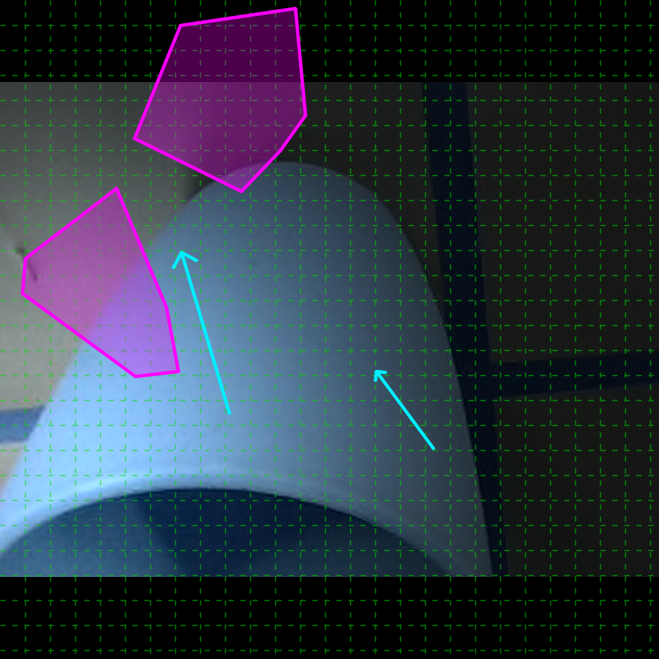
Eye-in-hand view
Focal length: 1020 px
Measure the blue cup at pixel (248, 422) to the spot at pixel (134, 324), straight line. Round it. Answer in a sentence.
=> The segment joining the blue cup at pixel (248, 422) and the spot at pixel (134, 324) has a length of 4 cm.
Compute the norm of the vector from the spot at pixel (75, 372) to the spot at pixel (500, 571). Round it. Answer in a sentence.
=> The distance from the spot at pixel (75, 372) to the spot at pixel (500, 571) is 16 cm.
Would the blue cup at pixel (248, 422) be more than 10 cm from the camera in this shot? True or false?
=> true
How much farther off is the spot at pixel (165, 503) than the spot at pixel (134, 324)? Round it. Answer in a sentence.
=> The distance from the camera to the spot at pixel (165, 503) minus the distance to the spot at pixel (134, 324) comes out to 4 cm.
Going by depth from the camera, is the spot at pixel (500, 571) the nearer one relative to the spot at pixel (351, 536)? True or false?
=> false
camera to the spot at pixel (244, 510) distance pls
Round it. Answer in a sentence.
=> In this image, the depth of the spot at pixel (244, 510) is roughly 21 cm.
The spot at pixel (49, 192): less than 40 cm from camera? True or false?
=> true
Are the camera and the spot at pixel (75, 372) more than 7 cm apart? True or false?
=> true
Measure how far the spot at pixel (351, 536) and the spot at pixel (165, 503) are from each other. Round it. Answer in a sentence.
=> The direct distance between the spot at pixel (351, 536) and the spot at pixel (165, 503) works out to 4 cm.
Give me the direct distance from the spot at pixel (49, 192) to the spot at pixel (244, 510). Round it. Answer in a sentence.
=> The distance from the spot at pixel (49, 192) to the spot at pixel (244, 510) is 9 cm.
